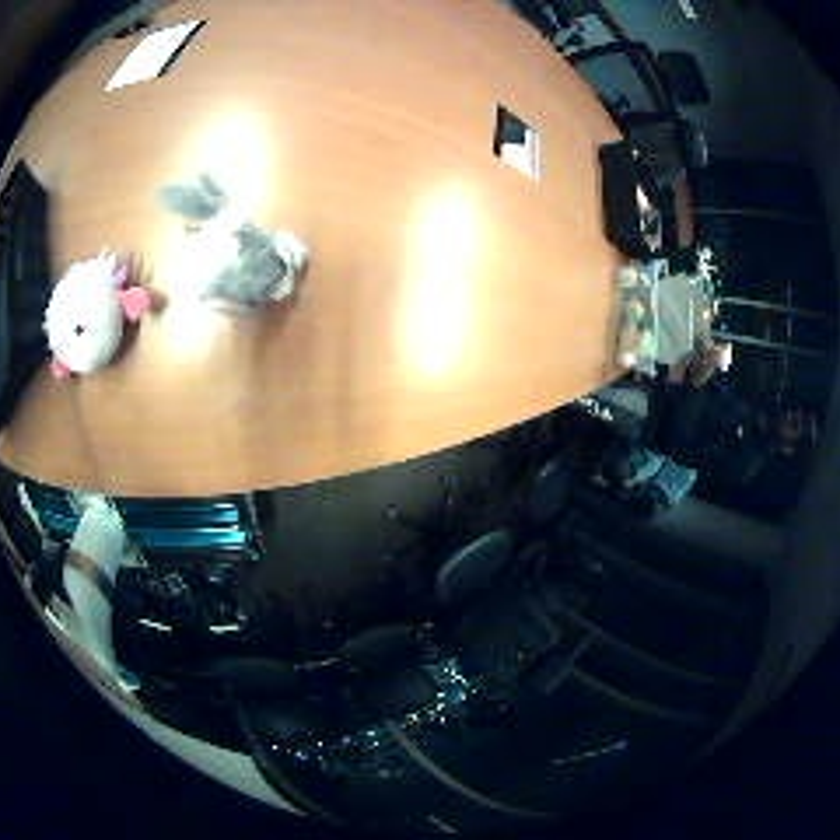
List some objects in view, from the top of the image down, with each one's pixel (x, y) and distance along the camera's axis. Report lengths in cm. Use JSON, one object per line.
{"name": "white paper sheet", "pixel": [523, 155], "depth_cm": 49.3}
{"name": "black bag", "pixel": [631, 229], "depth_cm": 69.4}
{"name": "white plush toy", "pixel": [229, 260], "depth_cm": 20.3}
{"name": "black office chair", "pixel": [477, 565], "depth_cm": 116.3}

